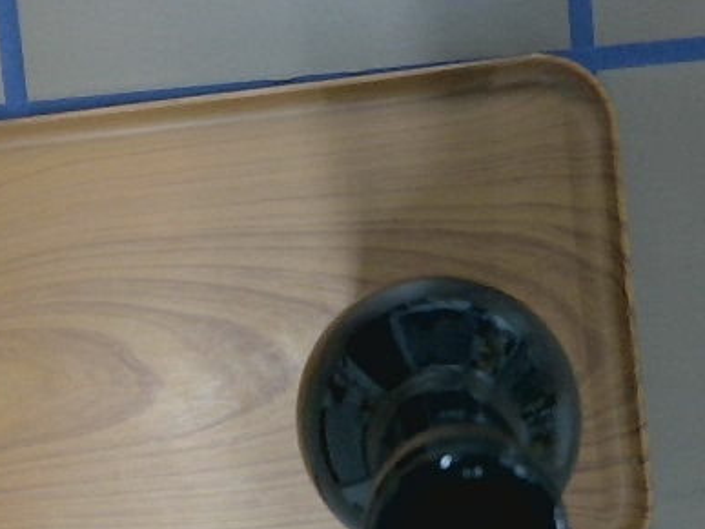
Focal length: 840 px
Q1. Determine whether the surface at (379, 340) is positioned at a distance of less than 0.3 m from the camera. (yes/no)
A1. yes

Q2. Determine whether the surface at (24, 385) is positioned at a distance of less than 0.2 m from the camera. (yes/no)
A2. no

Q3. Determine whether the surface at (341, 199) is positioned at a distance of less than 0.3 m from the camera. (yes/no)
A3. no

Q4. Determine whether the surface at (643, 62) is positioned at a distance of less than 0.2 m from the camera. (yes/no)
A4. no

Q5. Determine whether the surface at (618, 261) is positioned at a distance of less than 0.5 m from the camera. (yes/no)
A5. yes

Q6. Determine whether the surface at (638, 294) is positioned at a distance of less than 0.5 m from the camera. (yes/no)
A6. yes

